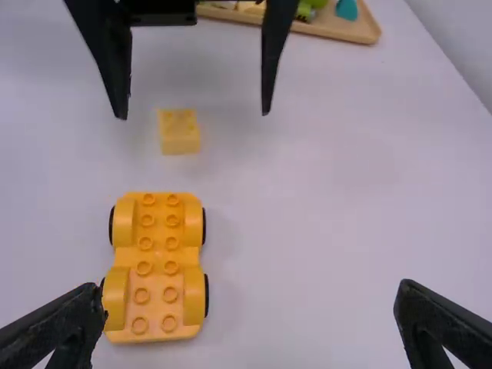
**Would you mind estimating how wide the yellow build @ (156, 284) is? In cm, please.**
5.2 centimetres

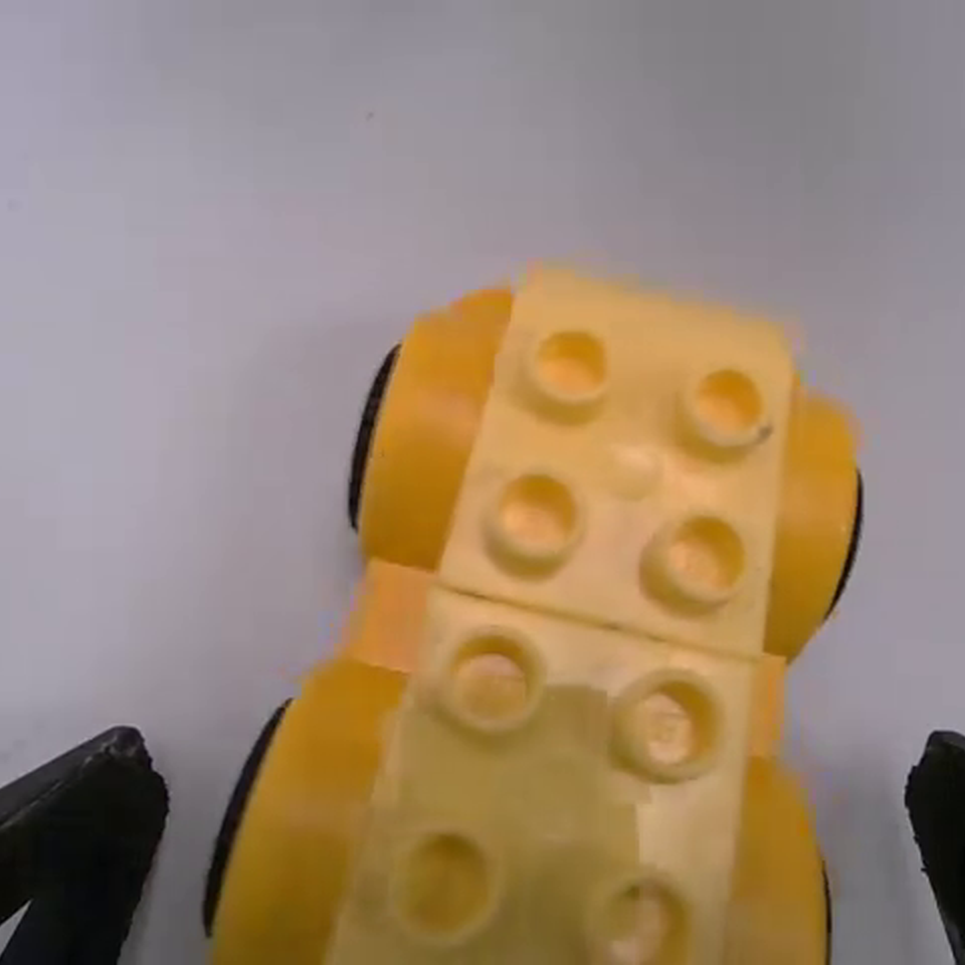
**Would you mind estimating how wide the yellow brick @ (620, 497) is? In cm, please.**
3.1 centimetres

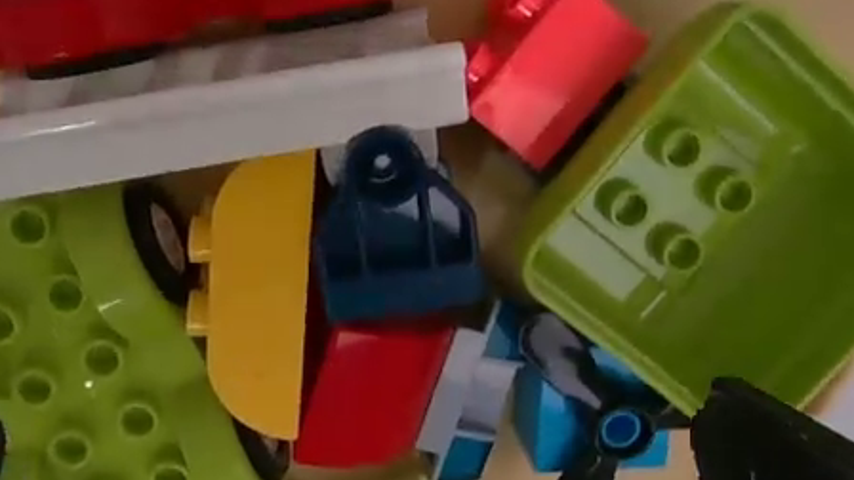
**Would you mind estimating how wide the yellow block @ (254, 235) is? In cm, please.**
2.0 centimetres

